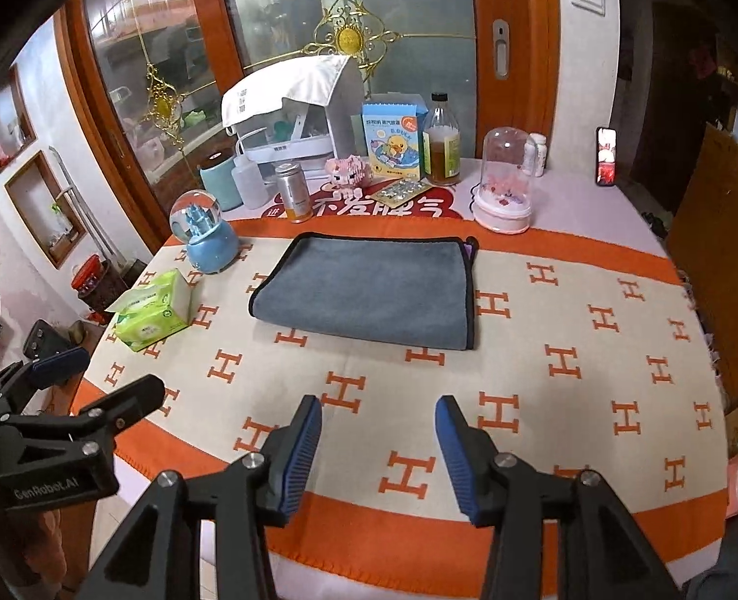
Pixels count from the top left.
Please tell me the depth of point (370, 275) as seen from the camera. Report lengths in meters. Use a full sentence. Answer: Along the camera's viewing axis, point (370, 275) is 0.421 m out.
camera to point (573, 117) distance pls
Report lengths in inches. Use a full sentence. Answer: The depth of point (573, 117) is 19.9 in.
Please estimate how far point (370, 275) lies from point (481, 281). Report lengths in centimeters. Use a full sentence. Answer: In the real scene, point (370, 275) and point (481, 281) are separated by 15.6 cm, point to point.
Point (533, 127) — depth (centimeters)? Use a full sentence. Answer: Along the camera's viewing axis, point (533, 127) is 56.2 cm out.
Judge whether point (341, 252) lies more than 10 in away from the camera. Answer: Yes.
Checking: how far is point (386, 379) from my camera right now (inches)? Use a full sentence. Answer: In camera coordinates, point (386, 379) has a depth of 12.9 in.
